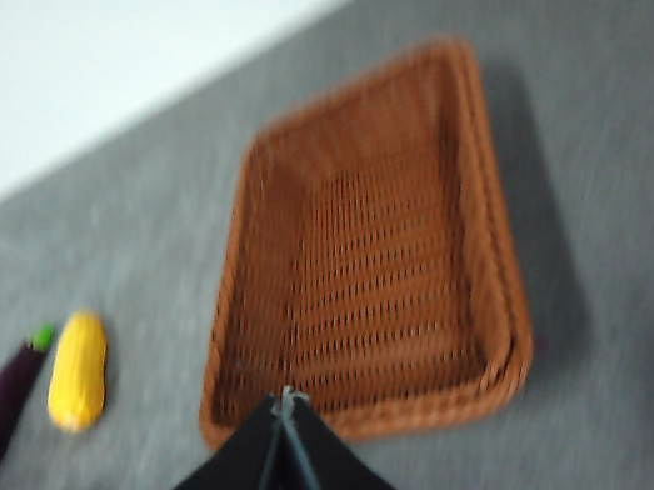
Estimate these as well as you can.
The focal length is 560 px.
Hey, is the brown wicker basket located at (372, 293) within 10 cm of your fingertips right now? Write 1 for yes and 0 for no.
0
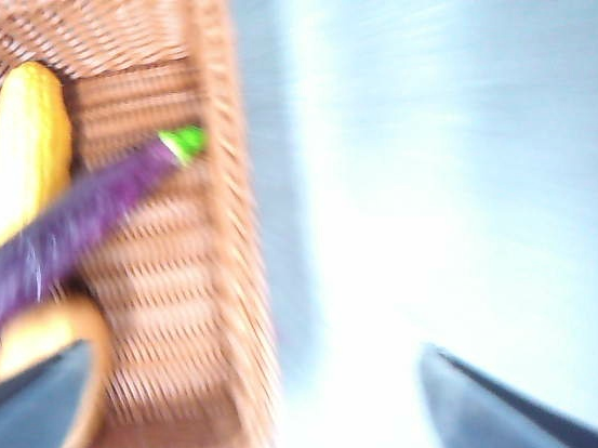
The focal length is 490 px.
Hey, is the long dark purple eggplant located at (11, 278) within 8.9 cm of your fingertips right now? Write 1 for yes and 0 for no.
0
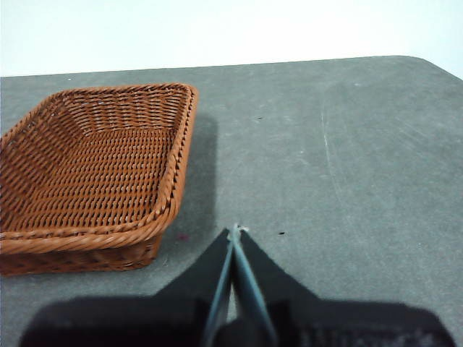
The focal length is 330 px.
Hey, is the brown wicker basket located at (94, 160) within 10 cm of your fingertips right now? Write 1 for yes and 0 for no.
0
